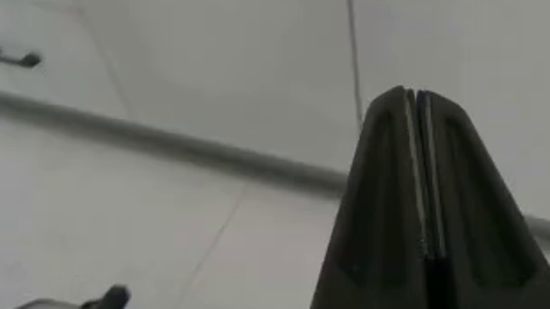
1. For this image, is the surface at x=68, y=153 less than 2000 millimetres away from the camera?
yes
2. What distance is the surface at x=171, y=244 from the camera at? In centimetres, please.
It's 94.4 centimetres away.
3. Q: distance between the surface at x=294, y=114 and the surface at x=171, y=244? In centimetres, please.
It comes to 30.3 centimetres.
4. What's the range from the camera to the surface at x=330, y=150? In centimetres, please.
Estimated at 82.6 centimetres.
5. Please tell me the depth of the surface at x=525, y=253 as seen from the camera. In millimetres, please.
The surface at x=525, y=253 sits about 79 millimetres away.
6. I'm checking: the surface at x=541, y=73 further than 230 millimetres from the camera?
yes
